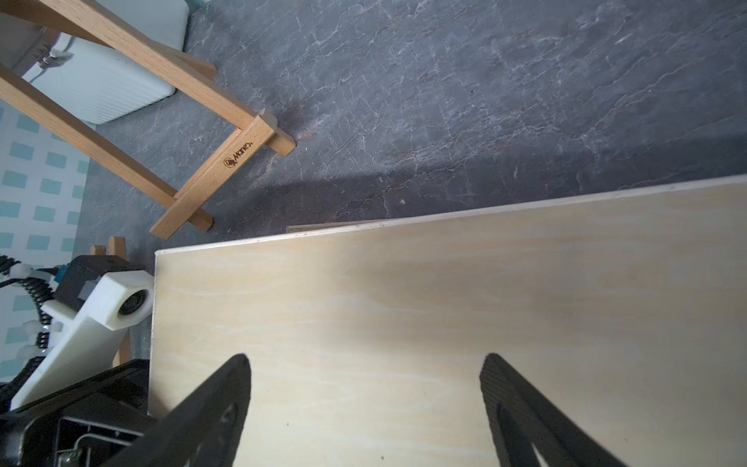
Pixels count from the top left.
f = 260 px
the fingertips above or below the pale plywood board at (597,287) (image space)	Below.
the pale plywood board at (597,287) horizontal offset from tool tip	Right: 4.2 in.
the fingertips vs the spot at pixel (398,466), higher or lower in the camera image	Higher.
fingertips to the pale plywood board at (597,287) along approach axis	1.4 in.
